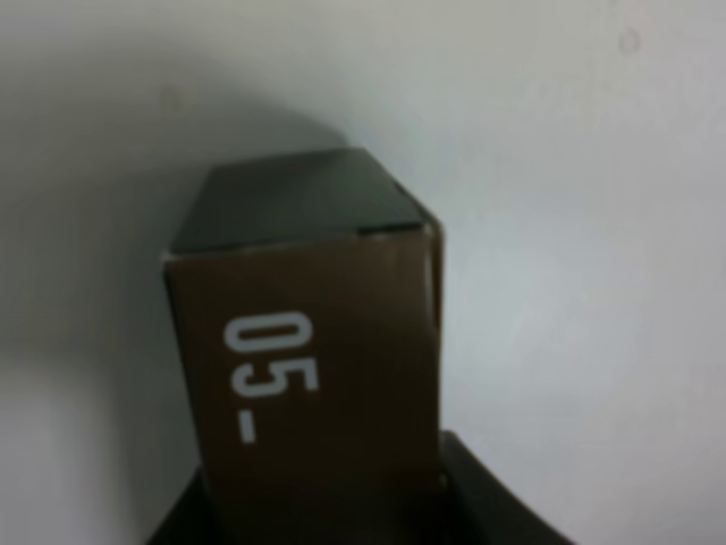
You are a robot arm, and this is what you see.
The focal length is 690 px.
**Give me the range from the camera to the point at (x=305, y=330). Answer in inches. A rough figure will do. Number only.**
3

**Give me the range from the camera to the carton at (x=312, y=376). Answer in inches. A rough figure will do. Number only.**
3

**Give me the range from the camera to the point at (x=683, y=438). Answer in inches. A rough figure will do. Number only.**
7

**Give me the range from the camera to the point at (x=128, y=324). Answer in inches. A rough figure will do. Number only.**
5

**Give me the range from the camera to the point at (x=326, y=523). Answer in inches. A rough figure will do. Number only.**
3

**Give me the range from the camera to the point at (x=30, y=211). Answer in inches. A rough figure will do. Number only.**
5

